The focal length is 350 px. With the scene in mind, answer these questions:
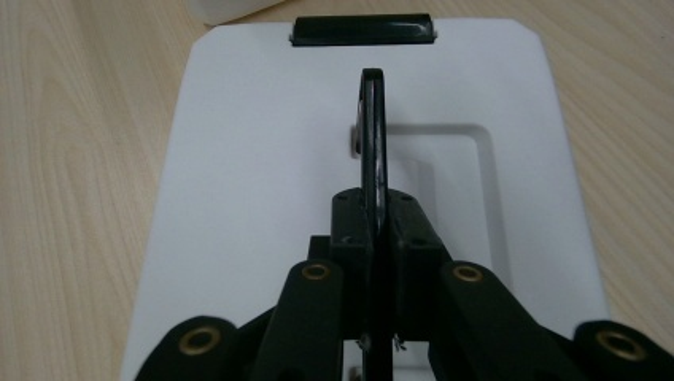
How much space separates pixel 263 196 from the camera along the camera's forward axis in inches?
5.63

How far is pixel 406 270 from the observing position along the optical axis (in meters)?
0.075

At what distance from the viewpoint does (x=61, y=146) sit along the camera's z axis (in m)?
0.186

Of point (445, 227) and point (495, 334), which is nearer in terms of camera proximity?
point (495, 334)

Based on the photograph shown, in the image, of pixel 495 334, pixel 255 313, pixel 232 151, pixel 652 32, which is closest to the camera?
pixel 495 334

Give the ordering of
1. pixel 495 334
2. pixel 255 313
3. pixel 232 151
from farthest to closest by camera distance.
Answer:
pixel 232 151, pixel 255 313, pixel 495 334

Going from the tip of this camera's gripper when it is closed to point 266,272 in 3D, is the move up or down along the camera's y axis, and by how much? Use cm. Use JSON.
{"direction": "down", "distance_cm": 2.3}

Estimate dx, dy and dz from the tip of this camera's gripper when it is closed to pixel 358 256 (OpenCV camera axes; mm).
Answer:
(-4, 6, -36)

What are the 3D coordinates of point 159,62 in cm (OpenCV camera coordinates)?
(-10.3, -7.6, 20.1)

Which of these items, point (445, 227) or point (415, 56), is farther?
point (415, 56)

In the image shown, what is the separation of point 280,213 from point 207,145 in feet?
0.153

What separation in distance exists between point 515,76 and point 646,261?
0.101 m

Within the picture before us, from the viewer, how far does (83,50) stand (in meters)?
0.207

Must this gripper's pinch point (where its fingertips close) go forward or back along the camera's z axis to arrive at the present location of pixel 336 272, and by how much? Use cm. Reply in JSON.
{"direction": "back", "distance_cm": 4.1}

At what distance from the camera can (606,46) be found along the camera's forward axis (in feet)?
0.632

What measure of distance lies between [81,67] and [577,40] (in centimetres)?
28.9

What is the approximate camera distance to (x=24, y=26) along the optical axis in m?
0.215

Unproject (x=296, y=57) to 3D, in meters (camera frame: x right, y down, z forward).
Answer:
(-0.019, -0.064, 0.164)

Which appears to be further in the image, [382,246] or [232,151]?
[232,151]

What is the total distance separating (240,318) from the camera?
0.126 metres

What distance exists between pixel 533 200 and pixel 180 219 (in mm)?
143

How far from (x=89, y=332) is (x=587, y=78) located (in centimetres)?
28.0

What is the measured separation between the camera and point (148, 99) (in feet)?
0.633

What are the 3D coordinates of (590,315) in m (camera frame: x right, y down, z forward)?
(0.090, 0.044, 0.121)

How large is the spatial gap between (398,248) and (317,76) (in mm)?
108

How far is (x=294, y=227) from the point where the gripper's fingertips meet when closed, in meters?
0.037

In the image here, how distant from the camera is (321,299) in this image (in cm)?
6.3
